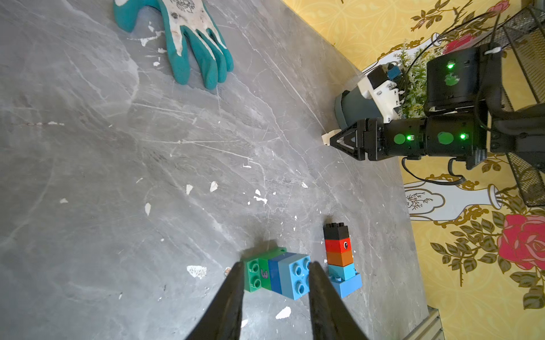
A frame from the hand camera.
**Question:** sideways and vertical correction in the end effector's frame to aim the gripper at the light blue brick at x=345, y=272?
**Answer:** Right 11.7 centimetres and down 19.7 centimetres

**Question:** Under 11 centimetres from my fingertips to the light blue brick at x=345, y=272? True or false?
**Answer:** False

